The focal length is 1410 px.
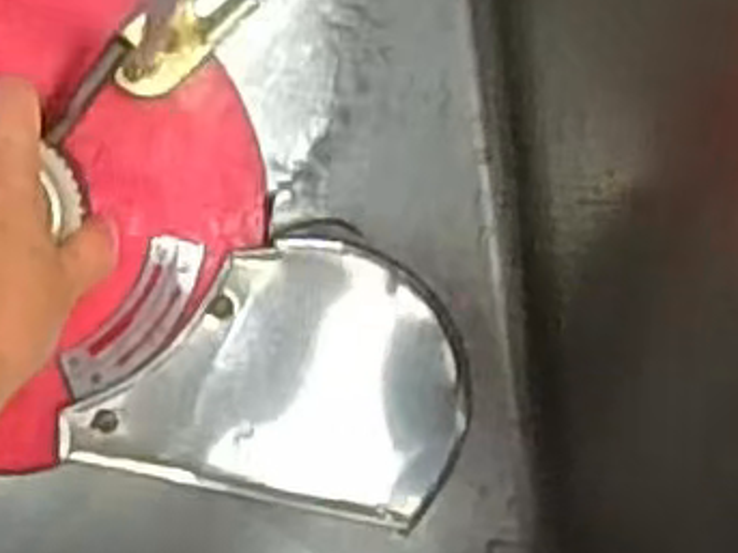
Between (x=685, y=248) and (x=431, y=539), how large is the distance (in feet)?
0.62

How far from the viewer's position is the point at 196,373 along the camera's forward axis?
2.001 ft

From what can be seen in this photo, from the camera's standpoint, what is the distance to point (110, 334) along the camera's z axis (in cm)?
59.7

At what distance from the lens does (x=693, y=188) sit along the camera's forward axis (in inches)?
24.90

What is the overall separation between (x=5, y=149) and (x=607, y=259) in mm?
288

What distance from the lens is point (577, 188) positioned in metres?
0.67

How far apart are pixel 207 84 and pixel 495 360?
205 millimetres

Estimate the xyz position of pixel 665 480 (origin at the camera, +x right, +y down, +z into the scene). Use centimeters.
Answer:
(13.4, 9.3, 66.2)

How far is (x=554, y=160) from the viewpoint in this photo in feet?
2.21

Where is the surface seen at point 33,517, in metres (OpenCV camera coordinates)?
(-0.168, 0.121, 0.699)

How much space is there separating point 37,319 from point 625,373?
29.2 cm

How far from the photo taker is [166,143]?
0.59m

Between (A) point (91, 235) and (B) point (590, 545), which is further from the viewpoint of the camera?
(B) point (590, 545)

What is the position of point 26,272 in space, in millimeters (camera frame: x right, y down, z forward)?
(-124, -1, 503)

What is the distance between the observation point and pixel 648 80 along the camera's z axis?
0.63 m

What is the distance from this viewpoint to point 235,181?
0.60m

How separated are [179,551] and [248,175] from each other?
0.22 meters

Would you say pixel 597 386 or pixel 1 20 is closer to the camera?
pixel 1 20

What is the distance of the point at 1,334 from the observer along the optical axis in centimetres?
48.1

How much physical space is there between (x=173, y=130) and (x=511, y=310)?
199 millimetres

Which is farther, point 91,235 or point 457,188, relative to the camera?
point 457,188
